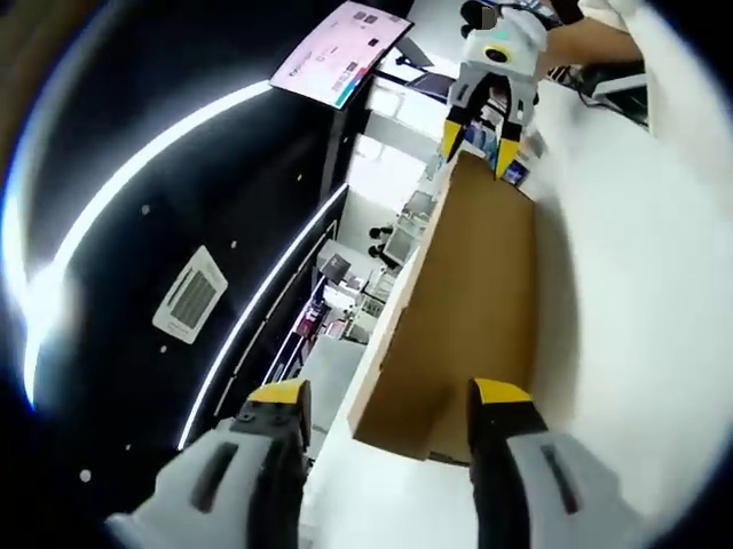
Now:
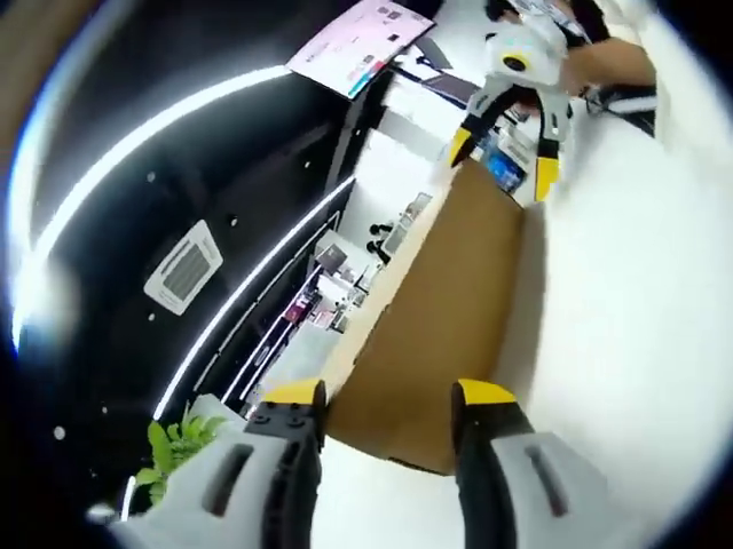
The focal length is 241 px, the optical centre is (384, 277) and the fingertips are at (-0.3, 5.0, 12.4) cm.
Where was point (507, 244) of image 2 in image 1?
[523, 237]
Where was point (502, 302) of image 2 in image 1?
[532, 297]
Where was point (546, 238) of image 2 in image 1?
[564, 229]
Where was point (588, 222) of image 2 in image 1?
[601, 212]
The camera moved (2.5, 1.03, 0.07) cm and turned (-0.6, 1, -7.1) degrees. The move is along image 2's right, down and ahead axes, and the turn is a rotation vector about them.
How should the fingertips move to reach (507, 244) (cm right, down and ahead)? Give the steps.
In image 1: (523, 237)
Lens distortion: too large to triangulate
Depth ≈ 21.2 cm
Right of the camera ≈ 12.1 cm
Down from the camera ≈ -3.3 cm
Offset = (right, down, depth) - fingertips = (12.1, -3.3, 21.2) - (-0.3, 5.0, 12.4) = (12.4, -8.3, 8.8) cm
Between the fingers? no
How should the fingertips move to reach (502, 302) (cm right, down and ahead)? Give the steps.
In image 1: (532, 297)
Lens distortion: too large to triangulate
Depth ≈ 18.0 cm
Right of the camera ≈ 9.6 cm
Down from the camera ≈ 2.0 cm
Offset = (right, down, depth) - fingertips = (9.6, 2.0, 18.0) - (-0.3, 5.0, 12.4) = (9.9, -3.0, 5.6) cm
Between the fingers? no
